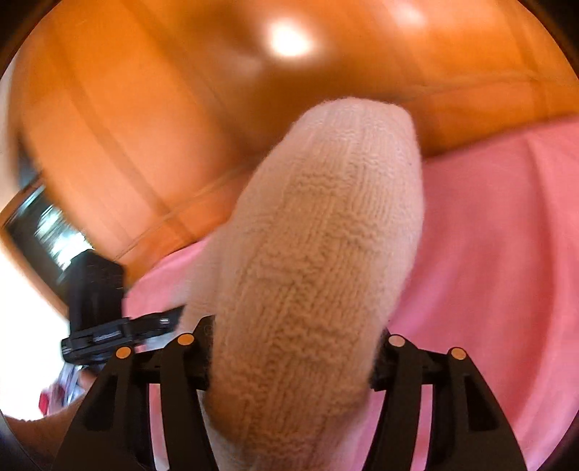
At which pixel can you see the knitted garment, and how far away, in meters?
(318,261), 0.078 meters

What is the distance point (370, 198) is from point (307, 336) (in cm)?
5.9

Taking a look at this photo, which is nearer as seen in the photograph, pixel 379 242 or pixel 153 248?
pixel 379 242

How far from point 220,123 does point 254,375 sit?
0.507m

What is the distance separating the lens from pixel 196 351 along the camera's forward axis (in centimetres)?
7.9

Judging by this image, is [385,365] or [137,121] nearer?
[385,365]

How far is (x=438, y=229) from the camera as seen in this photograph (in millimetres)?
240

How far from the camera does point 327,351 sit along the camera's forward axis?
0.222 ft

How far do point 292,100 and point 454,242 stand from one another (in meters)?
0.399

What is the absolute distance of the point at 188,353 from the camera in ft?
0.244

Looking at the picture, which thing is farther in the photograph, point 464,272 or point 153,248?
point 153,248

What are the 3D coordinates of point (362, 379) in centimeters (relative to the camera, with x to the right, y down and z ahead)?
(2.7, 5.1, 6.7)

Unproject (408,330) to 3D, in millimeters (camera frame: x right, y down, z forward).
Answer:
(117, 88, 183)

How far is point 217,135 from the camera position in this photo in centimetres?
45.8

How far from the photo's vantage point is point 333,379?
6.5cm

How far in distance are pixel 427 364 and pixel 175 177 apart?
63.4 cm

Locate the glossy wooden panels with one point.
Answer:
(286,40)

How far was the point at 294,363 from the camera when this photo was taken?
6.6 cm

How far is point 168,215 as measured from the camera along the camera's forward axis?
617 mm
